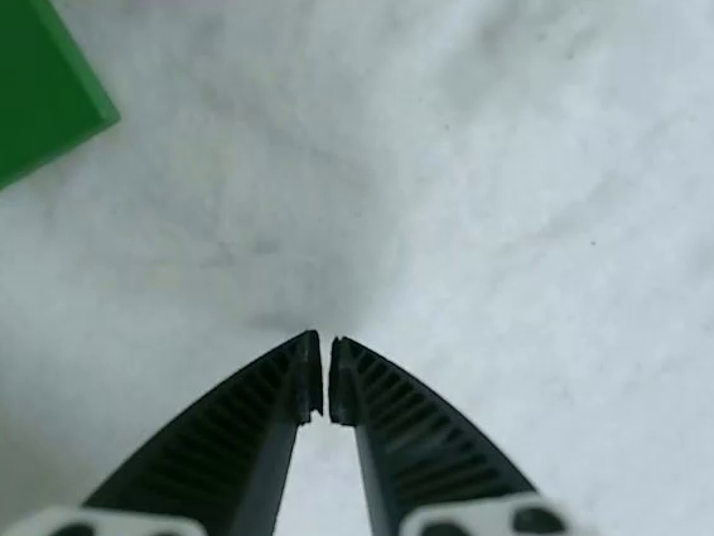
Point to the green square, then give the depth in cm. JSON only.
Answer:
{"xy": [4, 81], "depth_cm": 9.8}

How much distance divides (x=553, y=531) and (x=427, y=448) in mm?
24

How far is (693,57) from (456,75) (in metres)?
0.048

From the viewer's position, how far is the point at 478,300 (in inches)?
5.02

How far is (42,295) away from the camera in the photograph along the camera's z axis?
120mm

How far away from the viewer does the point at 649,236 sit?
12.6cm

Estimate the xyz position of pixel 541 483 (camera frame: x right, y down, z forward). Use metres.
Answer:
(0.046, 0.054, 0.142)

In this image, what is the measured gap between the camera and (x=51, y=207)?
11.5 cm

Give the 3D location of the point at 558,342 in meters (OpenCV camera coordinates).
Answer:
(0.046, 0.017, 0.132)

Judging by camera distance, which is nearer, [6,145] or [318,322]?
[6,145]

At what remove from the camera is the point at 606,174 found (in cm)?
12.1

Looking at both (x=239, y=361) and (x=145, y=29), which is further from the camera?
(x=239, y=361)

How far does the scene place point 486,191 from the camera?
0.120 metres

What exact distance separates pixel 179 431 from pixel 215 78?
6.6 centimetres

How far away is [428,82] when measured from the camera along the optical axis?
0.372 ft

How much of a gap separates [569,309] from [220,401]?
0.260 ft

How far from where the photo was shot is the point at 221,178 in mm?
116
